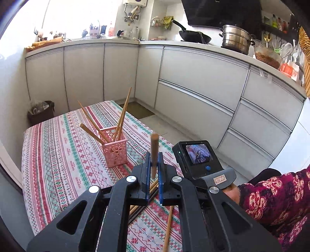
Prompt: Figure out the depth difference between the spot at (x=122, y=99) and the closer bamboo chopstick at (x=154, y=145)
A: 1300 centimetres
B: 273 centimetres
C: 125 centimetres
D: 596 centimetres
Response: C: 125 centimetres

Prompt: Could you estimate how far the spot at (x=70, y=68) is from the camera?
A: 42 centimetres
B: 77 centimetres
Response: B: 77 centimetres

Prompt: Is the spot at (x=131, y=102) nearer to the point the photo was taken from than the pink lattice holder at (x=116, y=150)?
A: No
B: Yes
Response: A: No

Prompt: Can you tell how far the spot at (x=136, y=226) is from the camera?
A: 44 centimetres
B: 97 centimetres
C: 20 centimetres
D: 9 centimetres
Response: C: 20 centimetres

